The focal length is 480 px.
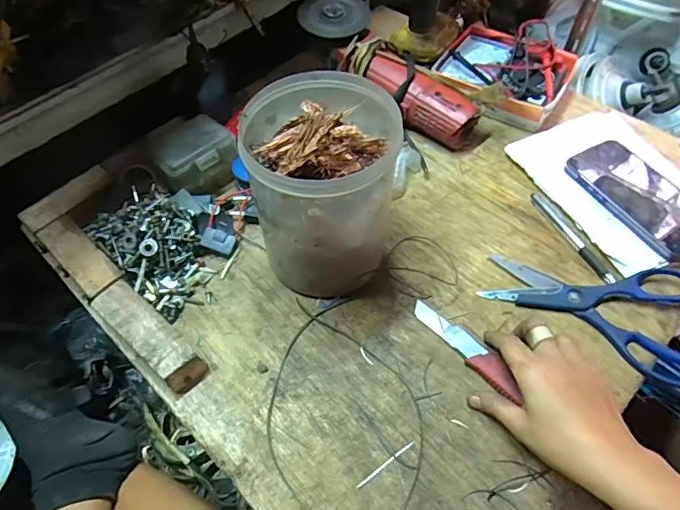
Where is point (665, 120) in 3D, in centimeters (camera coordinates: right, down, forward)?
(47.8, -19.8, 73.3)

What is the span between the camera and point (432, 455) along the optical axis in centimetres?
41.8

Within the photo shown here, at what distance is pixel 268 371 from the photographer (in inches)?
18.12

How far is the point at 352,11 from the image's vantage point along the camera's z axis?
638mm

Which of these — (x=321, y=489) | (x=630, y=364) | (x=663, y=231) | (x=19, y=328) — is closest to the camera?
(x=321, y=489)

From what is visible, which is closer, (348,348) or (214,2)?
(348,348)

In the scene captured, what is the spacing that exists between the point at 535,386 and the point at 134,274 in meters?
0.397

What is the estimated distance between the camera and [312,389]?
451mm

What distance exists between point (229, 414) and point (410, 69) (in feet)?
1.505

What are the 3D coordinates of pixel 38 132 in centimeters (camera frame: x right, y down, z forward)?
(-36.2, -14.6, 55.7)

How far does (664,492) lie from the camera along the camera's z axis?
32.4 centimetres

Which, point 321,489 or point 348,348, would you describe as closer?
point 321,489

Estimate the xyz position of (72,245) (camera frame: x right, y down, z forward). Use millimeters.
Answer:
(-289, -10, 503)

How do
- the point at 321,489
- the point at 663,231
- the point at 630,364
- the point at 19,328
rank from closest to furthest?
the point at 321,489
the point at 630,364
the point at 663,231
the point at 19,328

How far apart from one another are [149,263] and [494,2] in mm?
811

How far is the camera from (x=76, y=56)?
1.904 ft

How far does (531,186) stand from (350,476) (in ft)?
1.266

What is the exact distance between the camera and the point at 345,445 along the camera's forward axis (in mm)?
423

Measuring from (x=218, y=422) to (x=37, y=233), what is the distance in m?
0.295

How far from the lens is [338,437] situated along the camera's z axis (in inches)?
16.81

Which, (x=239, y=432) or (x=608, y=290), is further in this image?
(x=608, y=290)

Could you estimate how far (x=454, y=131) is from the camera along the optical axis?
0.590 metres

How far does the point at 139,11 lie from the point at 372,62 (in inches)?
11.91
